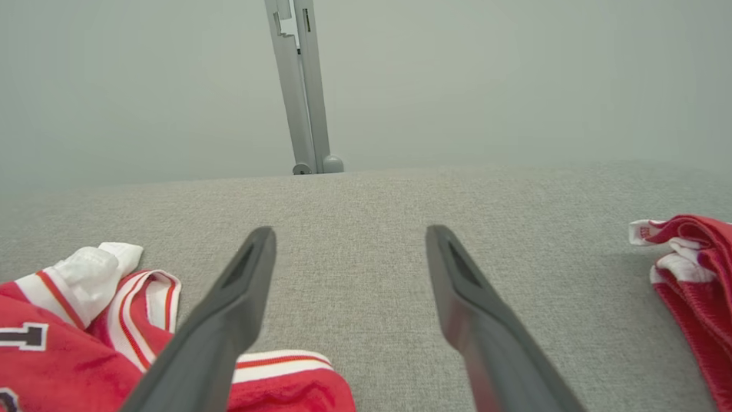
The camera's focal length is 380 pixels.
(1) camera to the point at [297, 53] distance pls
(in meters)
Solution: Approx. 0.632 meters.
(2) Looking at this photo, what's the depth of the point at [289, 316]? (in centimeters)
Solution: Approx. 24.5 centimeters.
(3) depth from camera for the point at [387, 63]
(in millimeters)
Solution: Approx. 642 millimeters.
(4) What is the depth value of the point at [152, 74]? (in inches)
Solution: Approx. 25.3 inches.
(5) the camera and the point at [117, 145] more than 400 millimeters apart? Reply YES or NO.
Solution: YES.
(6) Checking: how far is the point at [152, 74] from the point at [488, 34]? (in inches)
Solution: Approx. 22.5 inches.
